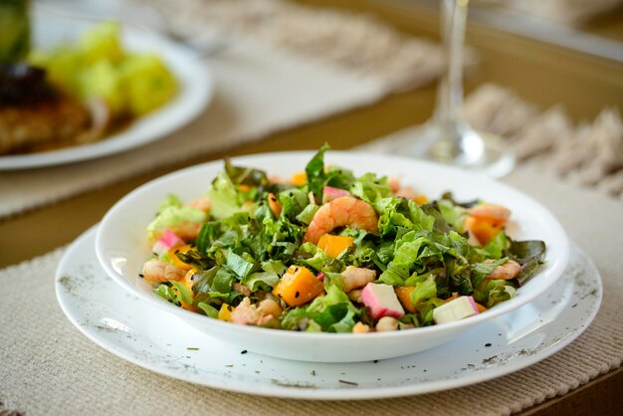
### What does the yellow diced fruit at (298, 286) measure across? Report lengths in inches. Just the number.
0.9

